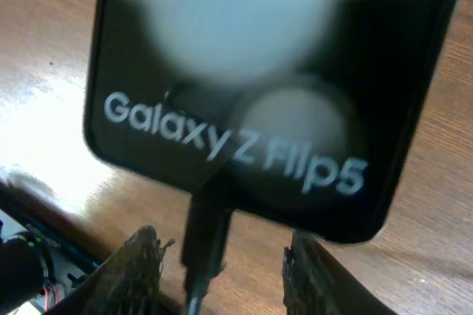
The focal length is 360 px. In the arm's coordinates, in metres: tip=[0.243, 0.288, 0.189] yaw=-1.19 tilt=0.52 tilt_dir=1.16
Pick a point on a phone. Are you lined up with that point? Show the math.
Phone: at (272, 18)
Where the gripper would land: (323, 141)
Offset right in the image ≈ 0.016 m (measured parallel to the ground, though from here the point appears left of the landing spot)
Offset up in the image ≈ 0.054 m
Image right, in the arm's axes = (cos(yaw), sin(yaw)) = (cos(-1.19), sin(-1.19)) = (0.372, -0.928)
Image up, in the arm's axes = (-sin(yaw), cos(yaw)) = (0.928, 0.372)
Move = offset right × image right + offset up × image up = 0.016 × (0.372, -0.928) + 0.054 × (0.928, 0.372) = (0.056, 0.005) m
Goal = tip + move = (0.243, 0.288) + (0.056, 0.005) = (0.299, 0.293) m
Distance to move = √(0.056² + 0.005²) = 0.056 m
Lined up (within 0.02 m)? 0.056 ≥ 0.02, so no
